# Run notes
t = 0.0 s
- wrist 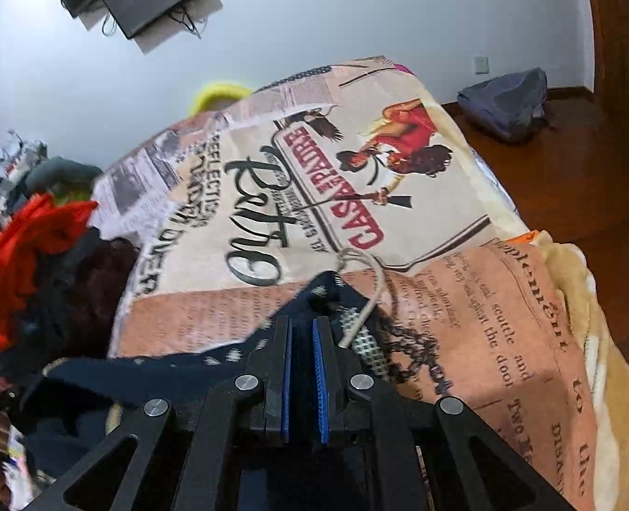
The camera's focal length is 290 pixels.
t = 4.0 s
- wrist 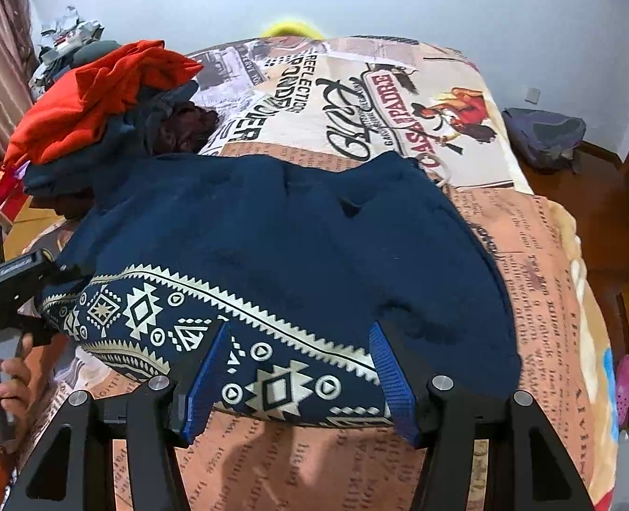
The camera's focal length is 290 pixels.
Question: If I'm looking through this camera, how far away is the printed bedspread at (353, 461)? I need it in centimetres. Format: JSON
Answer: {"estimate_cm": 11.6}

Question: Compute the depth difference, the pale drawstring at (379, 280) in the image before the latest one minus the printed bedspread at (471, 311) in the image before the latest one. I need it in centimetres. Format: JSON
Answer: {"estimate_cm": 5.6}

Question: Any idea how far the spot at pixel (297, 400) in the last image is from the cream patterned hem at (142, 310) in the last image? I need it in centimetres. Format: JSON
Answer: {"estimate_cm": 12.0}

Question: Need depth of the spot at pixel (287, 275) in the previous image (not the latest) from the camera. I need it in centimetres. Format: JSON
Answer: {"estimate_cm": 27.2}

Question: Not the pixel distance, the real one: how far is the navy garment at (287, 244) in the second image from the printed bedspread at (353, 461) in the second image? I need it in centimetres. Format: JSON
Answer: {"estimate_cm": 13.7}

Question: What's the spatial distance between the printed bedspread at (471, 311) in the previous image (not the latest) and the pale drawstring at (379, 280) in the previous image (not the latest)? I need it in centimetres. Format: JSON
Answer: {"estimate_cm": 8.2}

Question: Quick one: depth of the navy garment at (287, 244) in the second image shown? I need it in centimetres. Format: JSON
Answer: {"estimate_cm": 19.0}

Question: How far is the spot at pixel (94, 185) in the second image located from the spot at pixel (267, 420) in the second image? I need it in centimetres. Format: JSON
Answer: {"estimate_cm": 34.2}

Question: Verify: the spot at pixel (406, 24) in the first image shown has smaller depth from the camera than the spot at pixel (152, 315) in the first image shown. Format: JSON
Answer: {"estimate": false}

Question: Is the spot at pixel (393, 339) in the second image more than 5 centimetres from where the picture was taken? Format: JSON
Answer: {"estimate": true}

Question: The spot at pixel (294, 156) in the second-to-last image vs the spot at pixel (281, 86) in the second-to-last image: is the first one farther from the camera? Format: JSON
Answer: {"estimate": false}

